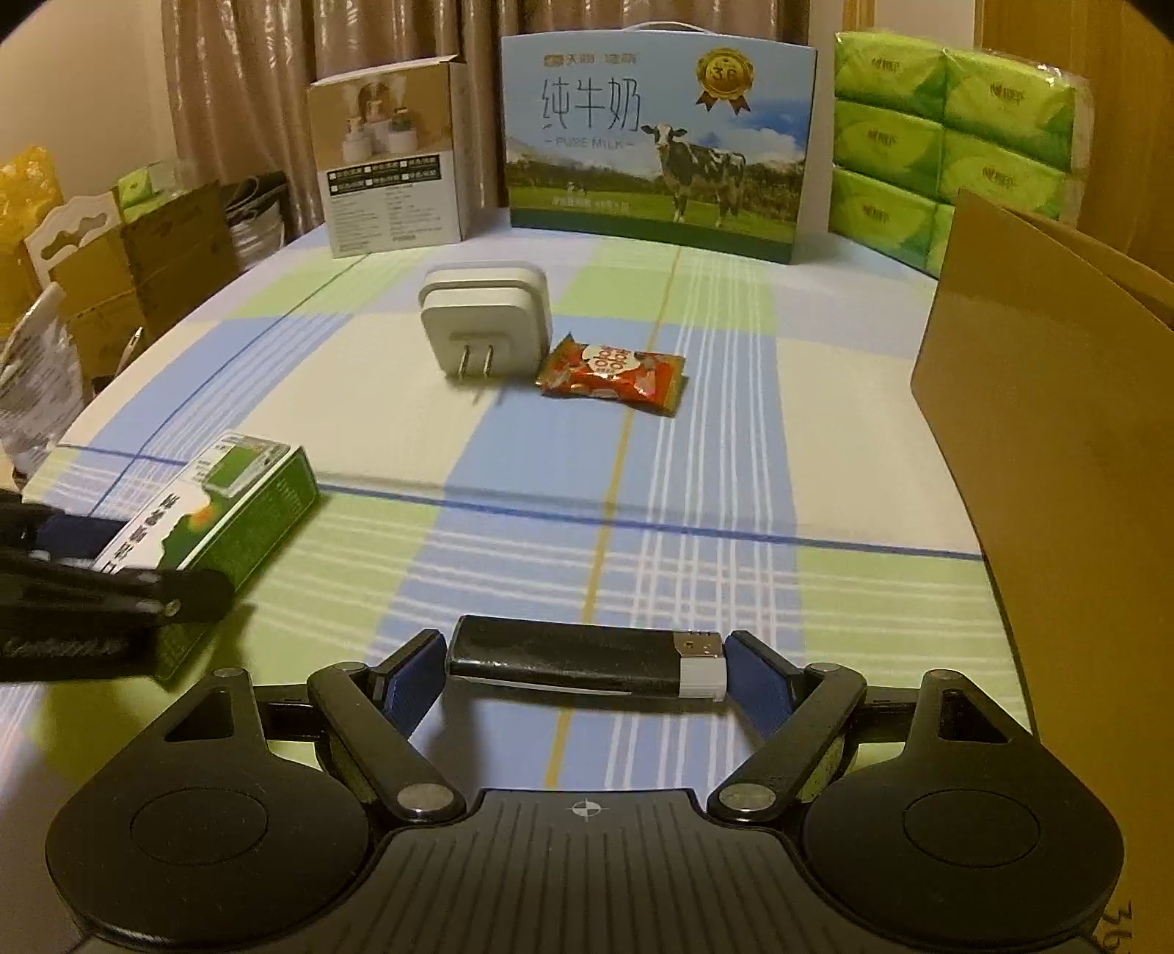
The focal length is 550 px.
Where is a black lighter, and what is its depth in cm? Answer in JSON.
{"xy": [588, 655], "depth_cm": 14.4}
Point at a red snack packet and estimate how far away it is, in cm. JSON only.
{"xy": [613, 373], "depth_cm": 26.0}
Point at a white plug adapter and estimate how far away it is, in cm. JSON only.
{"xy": [485, 323], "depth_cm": 25.1}
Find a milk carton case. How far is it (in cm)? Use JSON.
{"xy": [657, 147], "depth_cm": 38.7}
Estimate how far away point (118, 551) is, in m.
0.156
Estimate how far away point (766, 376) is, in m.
0.286
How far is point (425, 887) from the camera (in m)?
0.043
